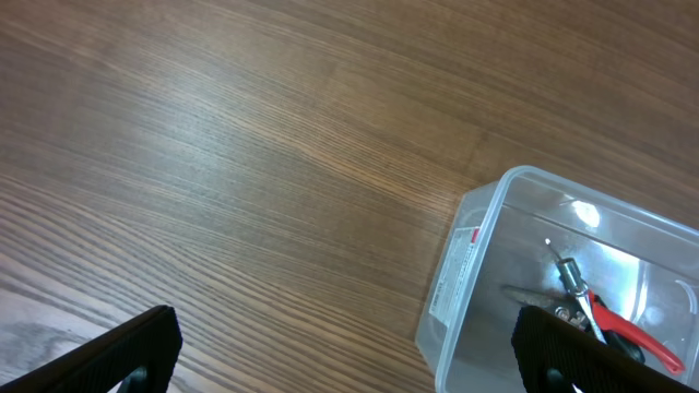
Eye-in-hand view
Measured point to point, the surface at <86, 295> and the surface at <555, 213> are 44.9 cm apart.
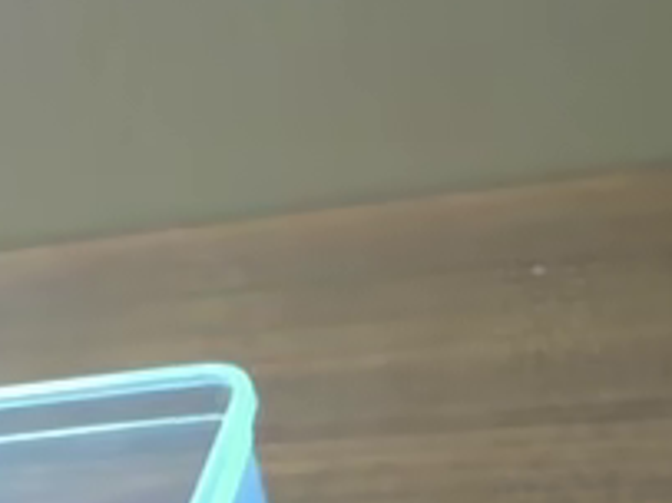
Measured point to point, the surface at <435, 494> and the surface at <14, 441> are 15.0 cm apart.
